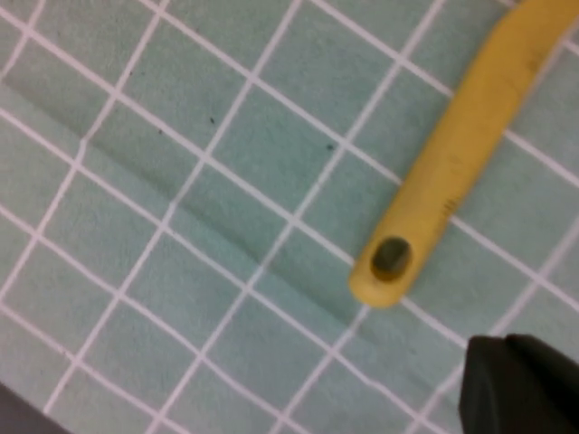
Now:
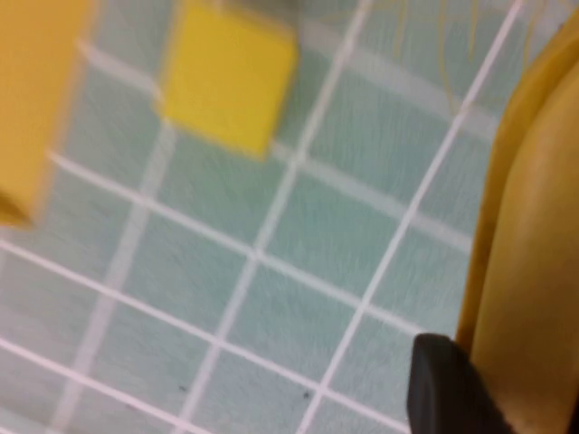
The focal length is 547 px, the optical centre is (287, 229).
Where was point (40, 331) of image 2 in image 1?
[92, 48]
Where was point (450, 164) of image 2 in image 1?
out of view
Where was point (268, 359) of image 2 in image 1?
[301, 112]
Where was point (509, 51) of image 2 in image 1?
out of view
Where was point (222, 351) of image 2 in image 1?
[258, 96]
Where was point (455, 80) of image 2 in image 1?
out of view
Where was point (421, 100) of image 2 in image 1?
out of view
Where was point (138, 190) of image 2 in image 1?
out of view
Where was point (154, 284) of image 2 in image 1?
[204, 14]
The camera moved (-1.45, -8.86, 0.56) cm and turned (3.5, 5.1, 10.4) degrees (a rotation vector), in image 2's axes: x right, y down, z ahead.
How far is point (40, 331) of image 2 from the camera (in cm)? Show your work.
In image 1: (92, 48)
Lens distortion: small
With the camera's turn undone = (92, 48) rotated by (-3.5, -5.1, -10.4) degrees = (12, 121)
Parallax in y = 121 - 331 = -210 px
Pixels from centre = 121 - 229 = -108 px
Depth = (focal length * move down - pixels from centre * move ahead) / parallax = (547 * (-8.86) - (-108) * 0.56) / (-210) = (-4846.42 - (-60.48)) / (-210) = -4785.94 / (-210) = 22.8 cm
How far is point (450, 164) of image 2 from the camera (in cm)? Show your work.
In image 1: out of view, so can't triangulate
Depth ≈ 21.0 cm
